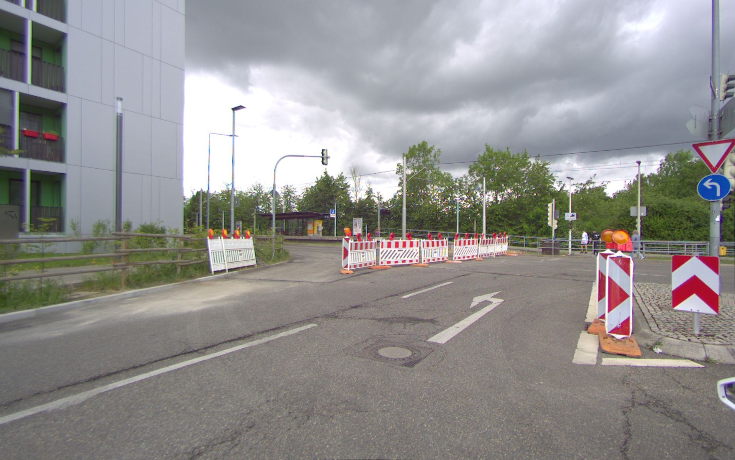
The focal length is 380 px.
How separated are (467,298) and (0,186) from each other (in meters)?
19.2

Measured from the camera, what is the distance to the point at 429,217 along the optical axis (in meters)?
46.2

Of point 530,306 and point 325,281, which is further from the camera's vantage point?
point 325,281

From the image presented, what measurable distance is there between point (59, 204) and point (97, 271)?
10.5 m

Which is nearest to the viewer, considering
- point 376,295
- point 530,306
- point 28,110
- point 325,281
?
point 530,306

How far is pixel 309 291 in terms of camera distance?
8.64 m

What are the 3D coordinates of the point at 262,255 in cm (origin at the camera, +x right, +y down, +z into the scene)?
(-459, 92, 1599)

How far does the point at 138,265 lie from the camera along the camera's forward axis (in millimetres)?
9199

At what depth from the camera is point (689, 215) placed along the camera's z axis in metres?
30.4

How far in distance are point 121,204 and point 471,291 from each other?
54.6ft

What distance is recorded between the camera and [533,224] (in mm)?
38308

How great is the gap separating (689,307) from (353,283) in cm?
666

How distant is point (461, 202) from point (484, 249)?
24.4 meters

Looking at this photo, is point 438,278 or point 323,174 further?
point 323,174

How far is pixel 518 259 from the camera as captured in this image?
17.4 m

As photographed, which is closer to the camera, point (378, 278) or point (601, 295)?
point (601, 295)

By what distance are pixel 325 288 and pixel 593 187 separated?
41.3 meters

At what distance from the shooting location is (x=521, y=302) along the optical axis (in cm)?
769

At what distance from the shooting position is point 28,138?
15.2m

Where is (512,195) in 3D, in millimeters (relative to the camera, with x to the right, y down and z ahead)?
(14556, -3642, 38518)

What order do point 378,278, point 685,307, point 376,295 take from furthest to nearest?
point 378,278 → point 376,295 → point 685,307

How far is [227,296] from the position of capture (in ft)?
25.4

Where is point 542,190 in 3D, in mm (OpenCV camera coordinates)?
(18599, -4374, 40679)
